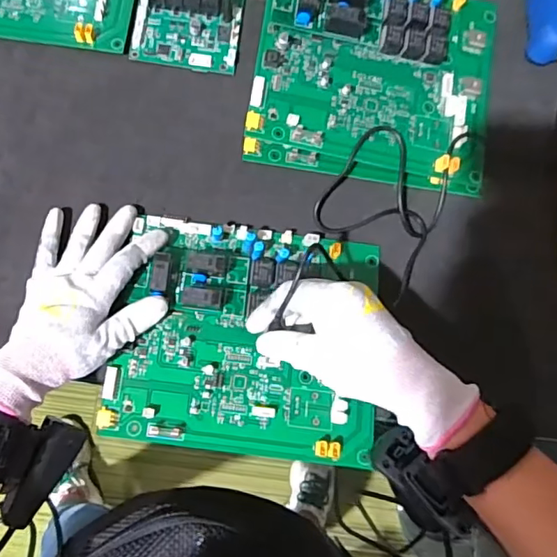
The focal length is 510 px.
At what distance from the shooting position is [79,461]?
3.702 feet

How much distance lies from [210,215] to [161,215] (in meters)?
0.041

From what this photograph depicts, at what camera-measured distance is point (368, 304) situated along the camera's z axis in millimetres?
328

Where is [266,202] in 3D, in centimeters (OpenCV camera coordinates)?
(-1.1, -6.5, 43.6)

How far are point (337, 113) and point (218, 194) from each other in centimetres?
11.8

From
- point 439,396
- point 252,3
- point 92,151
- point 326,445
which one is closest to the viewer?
point 439,396

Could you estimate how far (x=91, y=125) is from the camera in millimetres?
423

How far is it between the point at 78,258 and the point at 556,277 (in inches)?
15.43

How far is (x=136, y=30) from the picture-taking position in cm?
43.8

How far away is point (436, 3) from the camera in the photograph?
1.460ft

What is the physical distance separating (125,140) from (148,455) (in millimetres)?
925

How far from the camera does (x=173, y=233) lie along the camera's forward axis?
16.01 inches

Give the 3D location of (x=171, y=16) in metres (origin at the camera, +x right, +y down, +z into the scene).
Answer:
(-0.098, -0.238, 0.447)

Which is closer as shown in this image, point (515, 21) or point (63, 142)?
point (63, 142)

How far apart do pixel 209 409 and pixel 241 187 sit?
18.9 centimetres

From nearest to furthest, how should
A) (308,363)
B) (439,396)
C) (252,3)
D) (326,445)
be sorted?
(439,396)
(308,363)
(326,445)
(252,3)

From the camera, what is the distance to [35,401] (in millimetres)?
313

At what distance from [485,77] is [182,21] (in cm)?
27.2

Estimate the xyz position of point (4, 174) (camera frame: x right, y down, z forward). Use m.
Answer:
(-0.232, -0.088, 0.403)

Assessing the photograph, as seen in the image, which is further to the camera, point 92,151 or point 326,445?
point 92,151

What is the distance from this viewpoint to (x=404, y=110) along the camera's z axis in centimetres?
43.8

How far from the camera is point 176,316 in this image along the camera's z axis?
390 mm

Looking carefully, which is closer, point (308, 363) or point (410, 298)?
point (308, 363)
